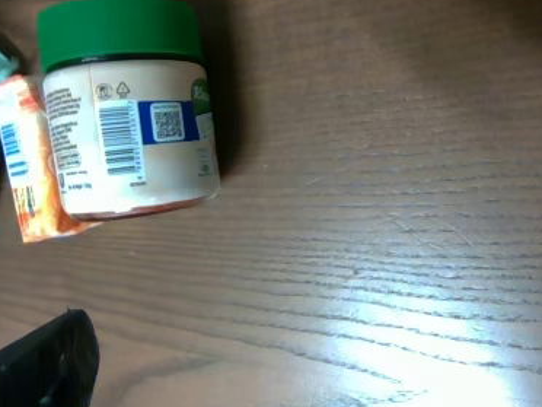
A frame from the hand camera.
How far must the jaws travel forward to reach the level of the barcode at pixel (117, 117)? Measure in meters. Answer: 0.097
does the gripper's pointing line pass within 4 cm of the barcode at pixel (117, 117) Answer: no
